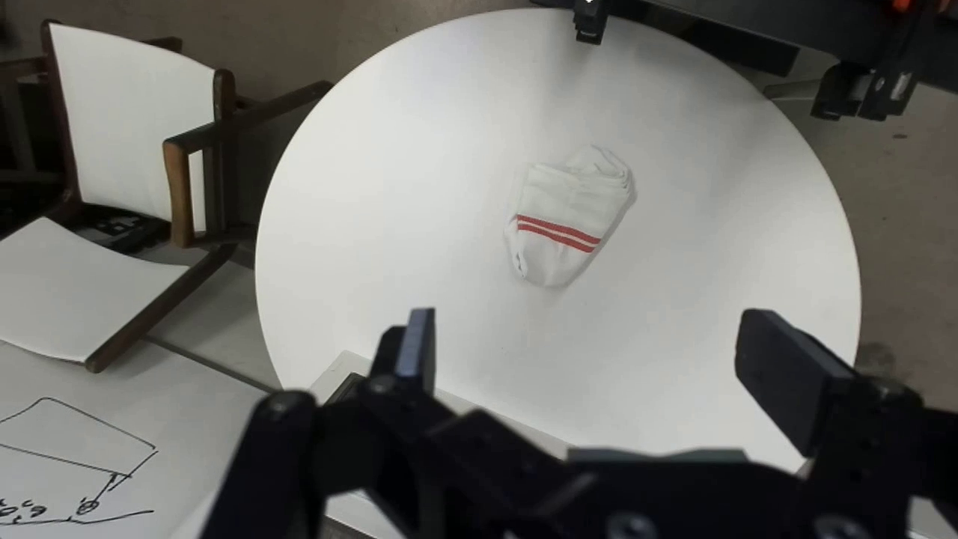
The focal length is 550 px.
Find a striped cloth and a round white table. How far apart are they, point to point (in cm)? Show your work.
Striped cloth: pixel (569, 203), depth ≈ 79.3 cm
Round white table: pixel (419, 186), depth ≈ 87.2 cm
Offset in the image plane ≈ 22.7 cm
Depth offset = 87.2 − 79.3 = 7.9 cm
Total distance = √(offset in the image plane² + depth offset²) = √(22.7² + 7.9²) = 24.0 cm
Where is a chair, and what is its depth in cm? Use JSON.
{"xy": [135, 128], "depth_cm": 137.5}
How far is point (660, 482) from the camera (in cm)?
9.2
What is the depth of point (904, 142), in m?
1.36
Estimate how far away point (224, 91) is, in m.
1.31
